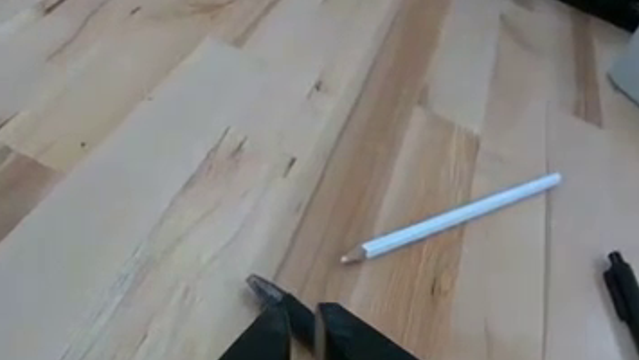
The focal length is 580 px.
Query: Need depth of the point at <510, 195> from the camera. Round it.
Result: 34 cm.
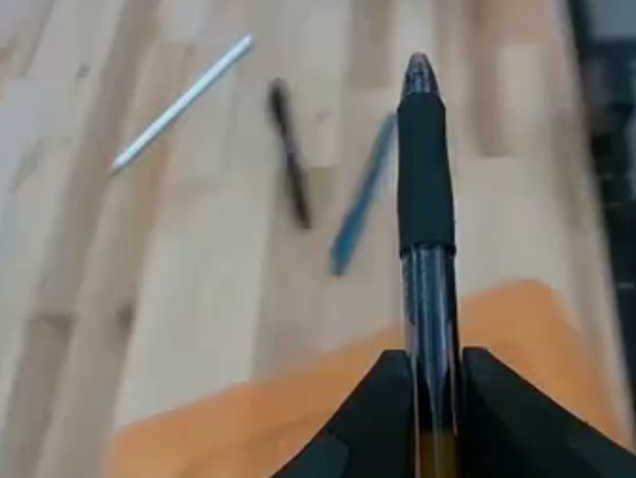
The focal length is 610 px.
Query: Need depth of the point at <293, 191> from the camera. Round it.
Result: 46 cm.
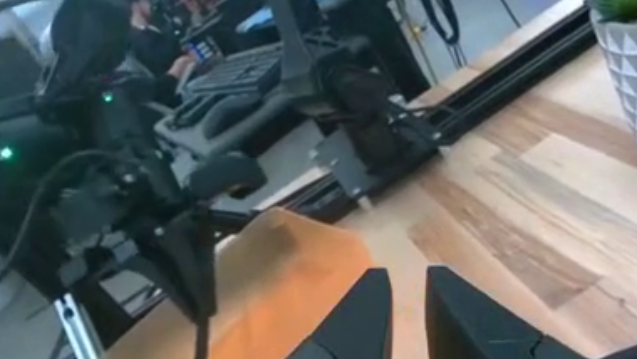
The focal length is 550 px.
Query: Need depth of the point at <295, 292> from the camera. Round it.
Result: 54 cm.
